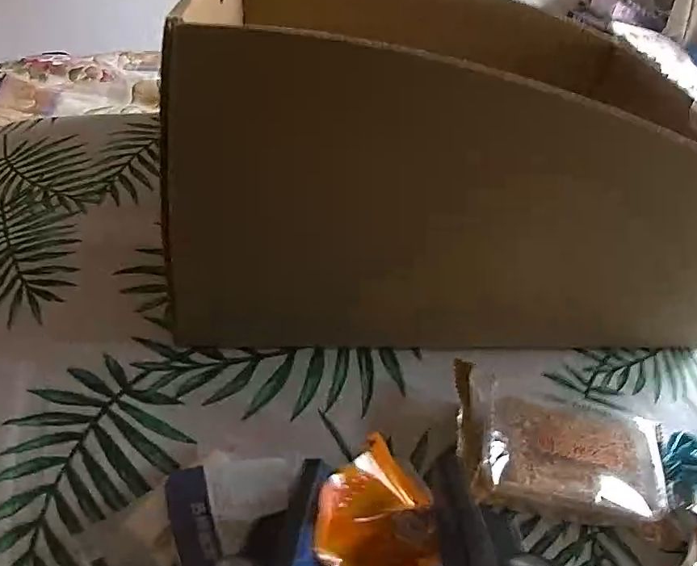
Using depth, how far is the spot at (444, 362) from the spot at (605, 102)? 29.0 centimeters.
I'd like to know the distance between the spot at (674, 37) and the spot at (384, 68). 214.1 centimeters.
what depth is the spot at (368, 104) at 12.3 centimeters.
